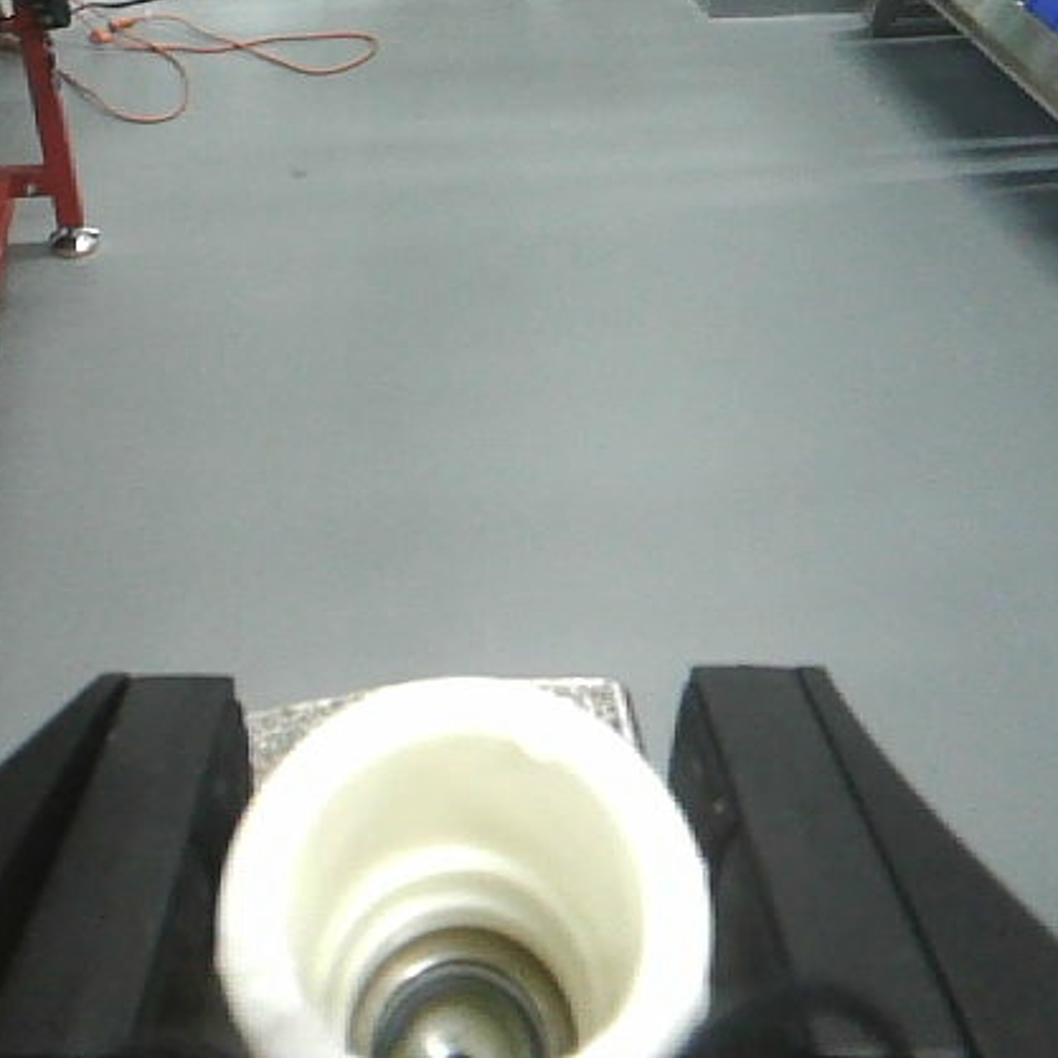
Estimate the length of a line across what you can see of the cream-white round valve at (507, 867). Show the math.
Physical size: about 4.2 cm
Opposite edges: (227, 867), (704, 867)
Apparent size = 704 - 227 = 477 px
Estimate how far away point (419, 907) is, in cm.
12.6
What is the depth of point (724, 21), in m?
2.733
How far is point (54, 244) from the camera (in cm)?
197.8
